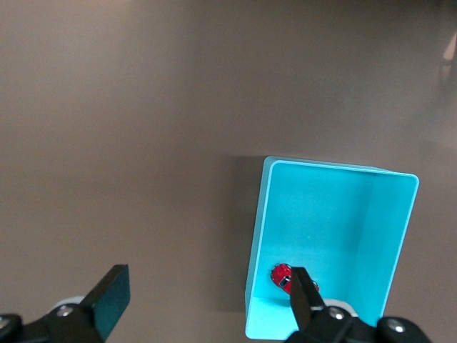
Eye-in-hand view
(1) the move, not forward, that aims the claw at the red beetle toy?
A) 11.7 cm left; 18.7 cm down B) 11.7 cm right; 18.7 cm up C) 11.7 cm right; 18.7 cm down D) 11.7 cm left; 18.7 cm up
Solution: C)
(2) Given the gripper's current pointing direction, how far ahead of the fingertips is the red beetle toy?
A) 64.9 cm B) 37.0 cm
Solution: B)
